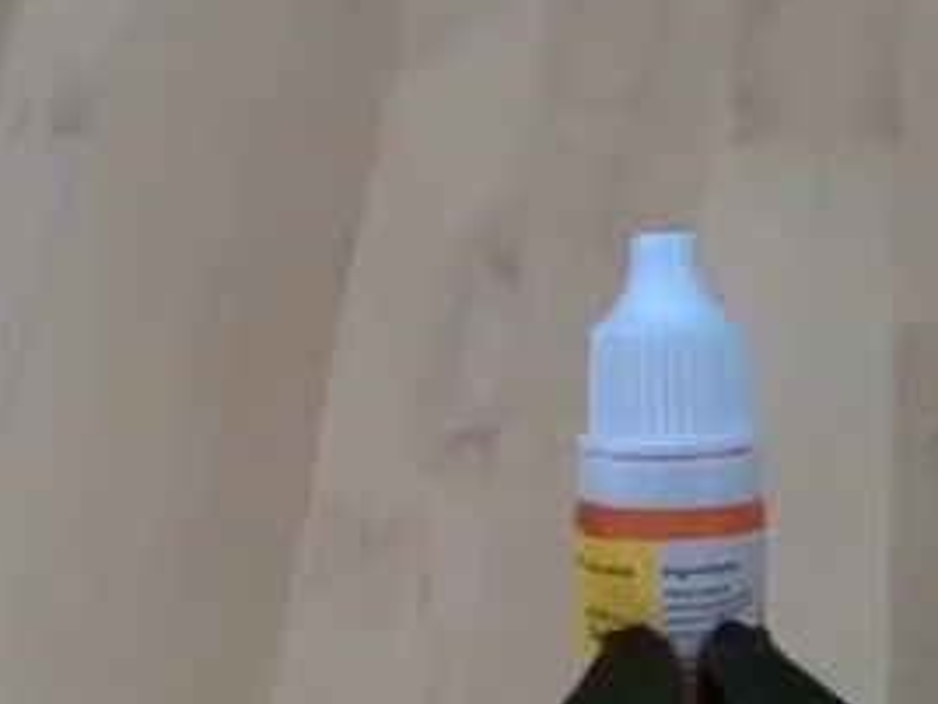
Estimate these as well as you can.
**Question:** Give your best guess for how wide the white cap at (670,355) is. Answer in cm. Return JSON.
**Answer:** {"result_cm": 1.5}

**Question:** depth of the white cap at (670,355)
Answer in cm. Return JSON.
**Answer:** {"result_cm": 10.6}

